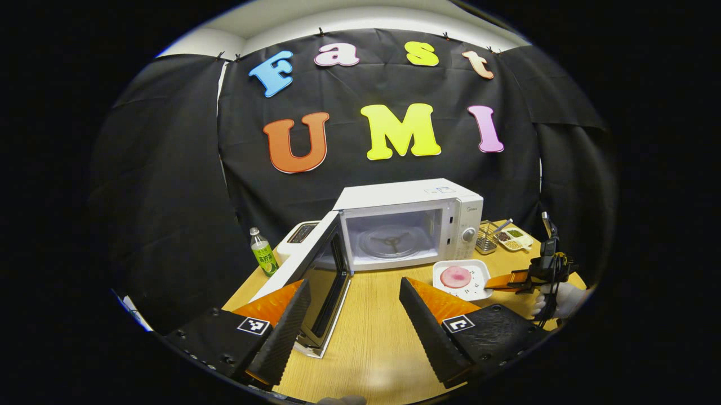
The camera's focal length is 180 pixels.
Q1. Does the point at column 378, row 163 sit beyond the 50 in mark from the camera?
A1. no

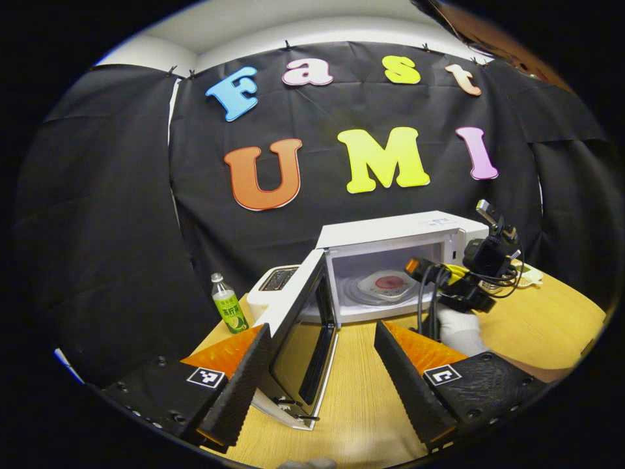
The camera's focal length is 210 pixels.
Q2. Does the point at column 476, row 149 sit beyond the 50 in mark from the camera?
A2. no

